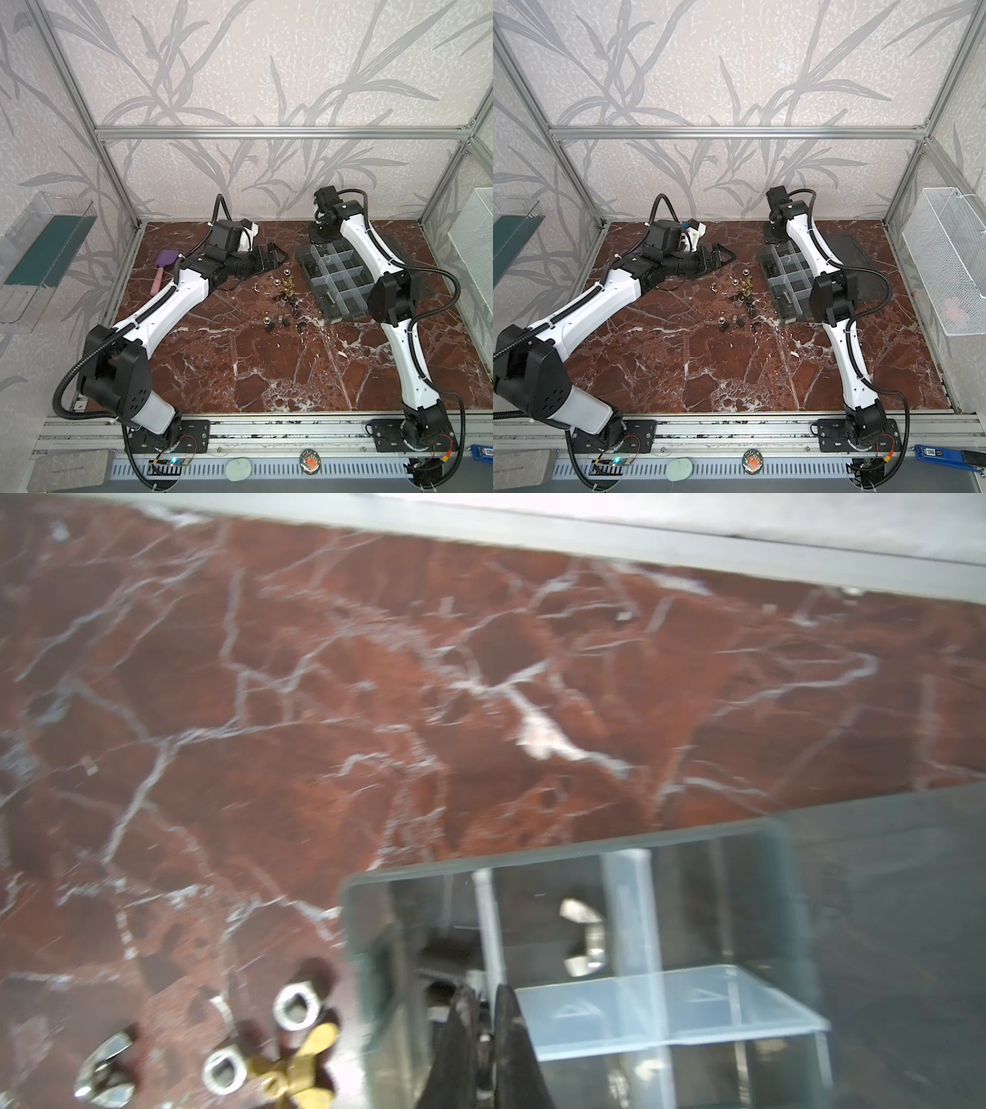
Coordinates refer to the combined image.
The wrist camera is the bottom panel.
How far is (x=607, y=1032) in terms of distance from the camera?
0.489 feet

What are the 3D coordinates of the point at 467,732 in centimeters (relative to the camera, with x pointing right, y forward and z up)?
(-0.8, 20.5, 3.9)

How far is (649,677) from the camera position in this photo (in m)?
0.199

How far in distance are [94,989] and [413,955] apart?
20.2 centimetres

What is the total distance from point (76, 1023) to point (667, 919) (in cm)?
36.2

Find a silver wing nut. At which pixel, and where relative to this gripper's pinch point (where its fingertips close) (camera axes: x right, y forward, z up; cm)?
(597,941), offset (6.1, 8.6, -1.6)

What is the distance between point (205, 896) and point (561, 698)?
24.0 centimetres

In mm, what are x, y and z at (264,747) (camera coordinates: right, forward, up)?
(-131, 212, 32)

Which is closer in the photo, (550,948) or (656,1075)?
(656,1075)

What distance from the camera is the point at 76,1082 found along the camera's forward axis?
0.704 feet

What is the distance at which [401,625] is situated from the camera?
0.208m

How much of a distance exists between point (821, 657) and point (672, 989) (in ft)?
0.624

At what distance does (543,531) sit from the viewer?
8.06 inches

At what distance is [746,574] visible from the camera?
0.198 m

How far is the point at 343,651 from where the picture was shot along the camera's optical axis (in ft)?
0.688

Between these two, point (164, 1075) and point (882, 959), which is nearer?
point (882, 959)

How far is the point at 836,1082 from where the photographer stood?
18.9 cm
